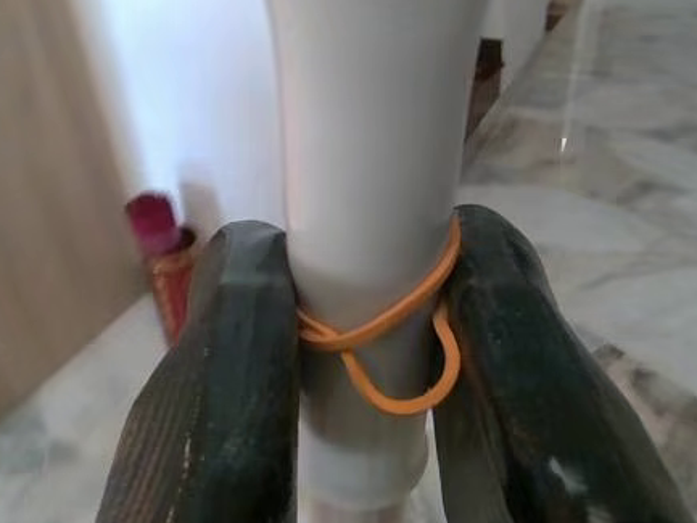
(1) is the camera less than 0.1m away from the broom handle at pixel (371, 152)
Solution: yes
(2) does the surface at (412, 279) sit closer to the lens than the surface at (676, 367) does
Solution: yes
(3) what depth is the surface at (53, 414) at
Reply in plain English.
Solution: The camera is 1.082m from the surface at (53, 414).
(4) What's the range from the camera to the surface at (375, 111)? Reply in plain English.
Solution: The depth is 0.063m.
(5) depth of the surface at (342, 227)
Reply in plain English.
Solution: 0.070m from the camera.
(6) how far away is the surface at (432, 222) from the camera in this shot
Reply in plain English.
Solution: It's about 0.072m away.
